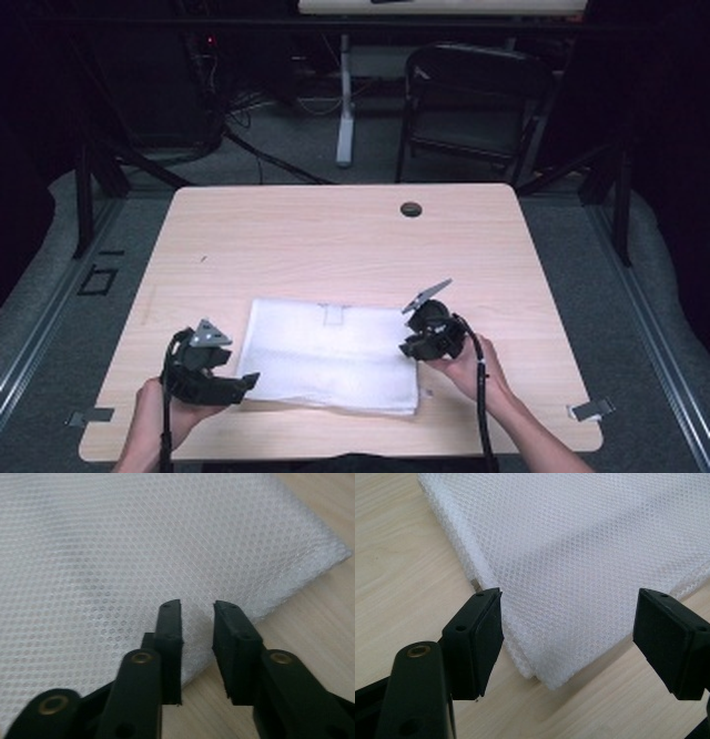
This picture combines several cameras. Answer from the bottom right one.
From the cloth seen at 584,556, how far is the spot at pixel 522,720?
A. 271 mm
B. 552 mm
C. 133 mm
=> C.
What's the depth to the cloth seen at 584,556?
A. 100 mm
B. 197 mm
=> B.
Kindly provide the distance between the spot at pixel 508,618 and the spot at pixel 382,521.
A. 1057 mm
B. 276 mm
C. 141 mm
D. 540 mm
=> C.
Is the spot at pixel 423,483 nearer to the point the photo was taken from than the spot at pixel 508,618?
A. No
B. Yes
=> A.
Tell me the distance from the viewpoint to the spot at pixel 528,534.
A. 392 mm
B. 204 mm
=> B.
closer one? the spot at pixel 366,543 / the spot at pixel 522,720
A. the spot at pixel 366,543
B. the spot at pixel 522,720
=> B.
